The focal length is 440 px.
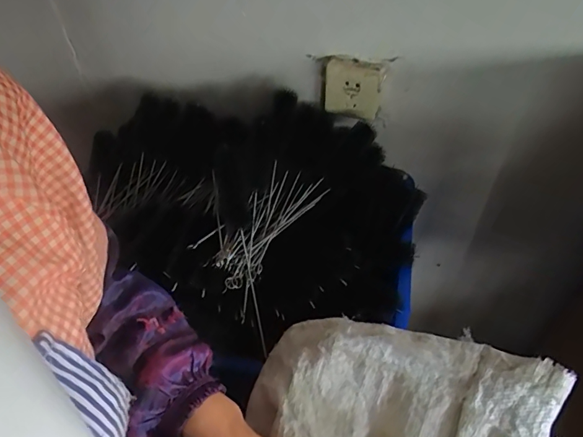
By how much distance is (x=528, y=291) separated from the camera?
0.886 meters

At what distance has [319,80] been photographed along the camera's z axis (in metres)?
0.712

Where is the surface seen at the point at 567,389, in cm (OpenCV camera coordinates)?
(25.9, 16.0, 41.8)

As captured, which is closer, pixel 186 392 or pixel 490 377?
pixel 186 392

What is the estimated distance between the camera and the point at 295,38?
0.704 meters

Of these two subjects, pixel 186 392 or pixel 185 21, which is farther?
pixel 185 21

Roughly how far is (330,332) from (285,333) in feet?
0.232

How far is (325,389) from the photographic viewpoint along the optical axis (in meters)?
0.428

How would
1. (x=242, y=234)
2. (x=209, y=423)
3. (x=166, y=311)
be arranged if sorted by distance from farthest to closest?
(x=242, y=234)
(x=166, y=311)
(x=209, y=423)

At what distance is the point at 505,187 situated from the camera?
0.827 m

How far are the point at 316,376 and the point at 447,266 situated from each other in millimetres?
648

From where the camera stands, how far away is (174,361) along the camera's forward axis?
0.361 meters

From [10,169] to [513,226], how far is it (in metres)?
0.860

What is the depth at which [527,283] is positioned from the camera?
2.897ft

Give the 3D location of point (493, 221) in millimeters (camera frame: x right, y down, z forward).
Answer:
(396, 5, 872)

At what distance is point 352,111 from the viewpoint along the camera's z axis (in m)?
0.732

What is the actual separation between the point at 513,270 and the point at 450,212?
0.171 metres

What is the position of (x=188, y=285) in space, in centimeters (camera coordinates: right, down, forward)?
(-12.5, 8.0, 53.6)

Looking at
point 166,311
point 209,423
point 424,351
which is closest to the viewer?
point 209,423

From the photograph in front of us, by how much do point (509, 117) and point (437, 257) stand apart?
37.3 cm

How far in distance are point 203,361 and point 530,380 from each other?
1.004 ft

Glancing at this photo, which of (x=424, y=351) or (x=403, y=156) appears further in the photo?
(x=403, y=156)

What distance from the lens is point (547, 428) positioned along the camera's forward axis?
1.342 feet
